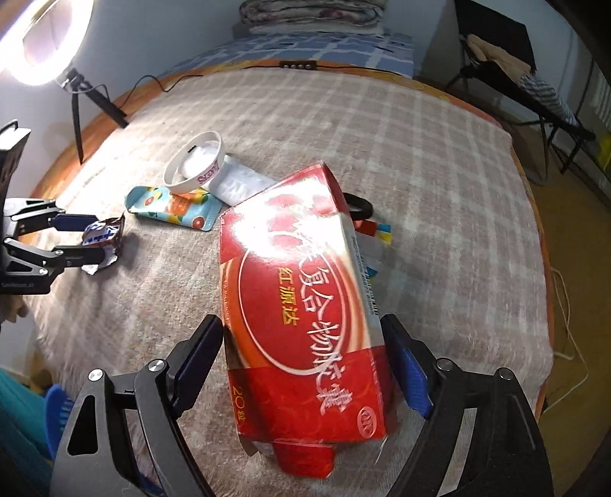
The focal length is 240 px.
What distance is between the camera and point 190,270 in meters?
0.15

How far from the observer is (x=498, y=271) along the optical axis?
136 mm

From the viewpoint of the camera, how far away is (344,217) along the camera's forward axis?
0.303 feet

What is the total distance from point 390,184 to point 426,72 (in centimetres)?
158.3

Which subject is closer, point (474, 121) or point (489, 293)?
point (489, 293)

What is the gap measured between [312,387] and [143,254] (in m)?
0.16

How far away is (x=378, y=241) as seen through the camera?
0.481 feet

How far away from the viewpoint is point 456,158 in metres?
0.20

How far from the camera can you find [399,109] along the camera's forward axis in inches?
9.38

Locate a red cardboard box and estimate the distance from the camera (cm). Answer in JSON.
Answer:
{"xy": [302, 317], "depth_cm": 8.6}

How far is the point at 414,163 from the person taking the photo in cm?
18.9

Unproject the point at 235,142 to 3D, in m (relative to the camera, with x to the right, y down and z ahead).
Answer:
(-0.066, -0.113, 0.214)

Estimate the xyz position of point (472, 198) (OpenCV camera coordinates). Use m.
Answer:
(0.158, -0.051, 0.170)

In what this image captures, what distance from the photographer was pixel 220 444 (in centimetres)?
9.8

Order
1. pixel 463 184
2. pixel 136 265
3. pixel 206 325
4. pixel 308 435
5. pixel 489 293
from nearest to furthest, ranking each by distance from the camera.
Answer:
pixel 308 435 < pixel 206 325 < pixel 489 293 < pixel 136 265 < pixel 463 184

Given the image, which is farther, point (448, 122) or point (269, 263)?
point (448, 122)

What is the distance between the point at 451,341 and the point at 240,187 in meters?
0.18

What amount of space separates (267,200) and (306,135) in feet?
0.45
